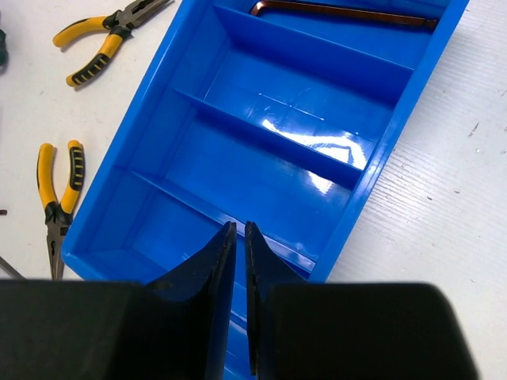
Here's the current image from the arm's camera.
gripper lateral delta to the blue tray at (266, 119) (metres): right 0.018
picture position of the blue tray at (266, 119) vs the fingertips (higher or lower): higher
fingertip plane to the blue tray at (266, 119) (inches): 6.6
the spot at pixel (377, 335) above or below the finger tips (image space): below
